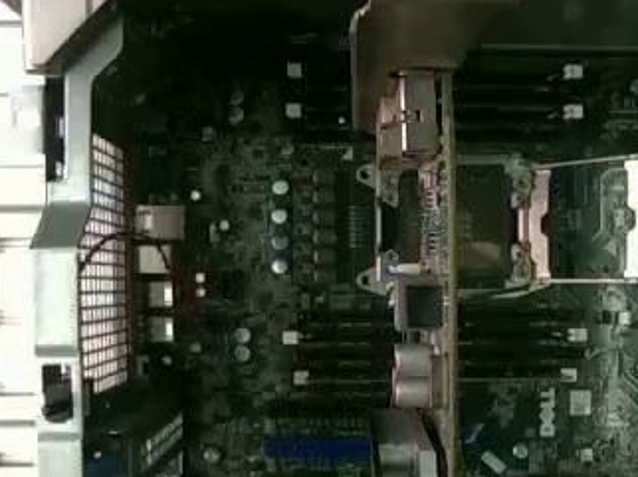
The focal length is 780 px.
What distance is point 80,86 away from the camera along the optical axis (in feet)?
0.94

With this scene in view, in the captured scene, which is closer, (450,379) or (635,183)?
(450,379)

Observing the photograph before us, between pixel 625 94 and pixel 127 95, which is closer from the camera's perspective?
pixel 127 95

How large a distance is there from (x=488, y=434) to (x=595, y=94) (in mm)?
190

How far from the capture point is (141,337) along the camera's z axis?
0.40 m

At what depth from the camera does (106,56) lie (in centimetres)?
28.8

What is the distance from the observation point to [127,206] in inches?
15.27

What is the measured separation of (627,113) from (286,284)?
0.666 feet

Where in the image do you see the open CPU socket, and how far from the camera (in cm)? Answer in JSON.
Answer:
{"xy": [569, 218], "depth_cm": 41.1}

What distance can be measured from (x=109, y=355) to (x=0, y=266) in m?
0.12

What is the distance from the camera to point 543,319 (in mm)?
406

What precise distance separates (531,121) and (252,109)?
5.80 inches

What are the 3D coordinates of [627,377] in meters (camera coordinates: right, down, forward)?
(0.166, 0.074, 0.405)

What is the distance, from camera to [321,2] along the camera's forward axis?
0.35 m

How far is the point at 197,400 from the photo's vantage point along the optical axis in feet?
1.36

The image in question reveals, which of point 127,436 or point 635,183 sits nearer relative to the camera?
point 127,436

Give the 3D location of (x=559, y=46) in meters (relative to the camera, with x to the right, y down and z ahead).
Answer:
(0.126, -0.100, 0.408)

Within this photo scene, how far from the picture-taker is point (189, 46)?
1.367ft

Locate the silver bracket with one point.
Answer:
[421,2]
